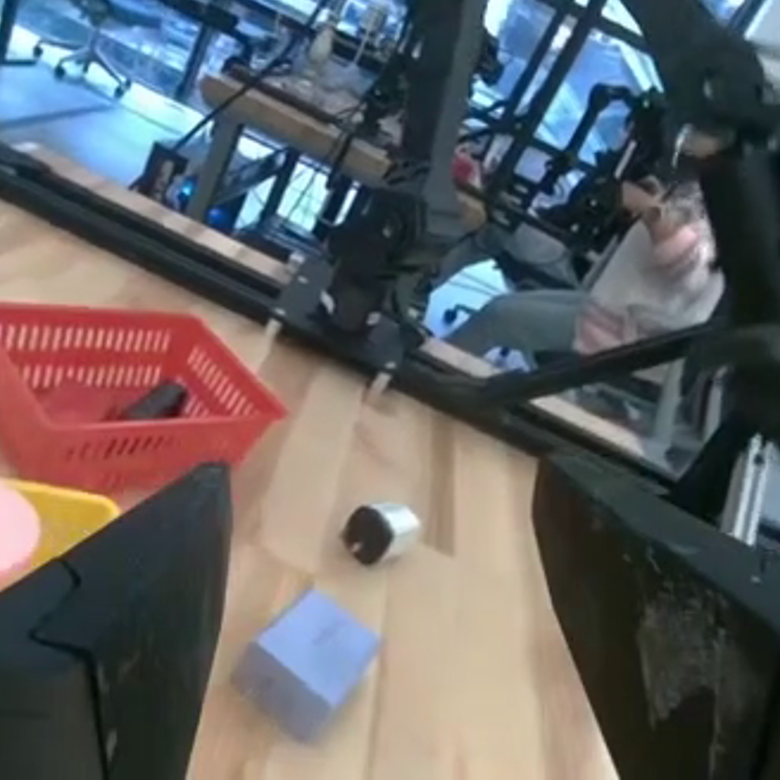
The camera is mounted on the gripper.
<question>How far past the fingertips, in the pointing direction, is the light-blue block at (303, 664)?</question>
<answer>Approx. 169 millimetres</answer>
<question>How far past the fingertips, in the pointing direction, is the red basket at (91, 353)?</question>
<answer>Approx. 342 millimetres</answer>
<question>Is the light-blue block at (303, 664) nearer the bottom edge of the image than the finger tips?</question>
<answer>Yes</answer>
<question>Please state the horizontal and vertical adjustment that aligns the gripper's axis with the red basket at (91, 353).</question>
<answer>Left: 150 millimetres and down: 100 millimetres</answer>
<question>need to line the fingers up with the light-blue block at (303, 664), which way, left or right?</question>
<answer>Left</answer>
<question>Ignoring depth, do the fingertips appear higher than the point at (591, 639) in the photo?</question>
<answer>Yes</answer>
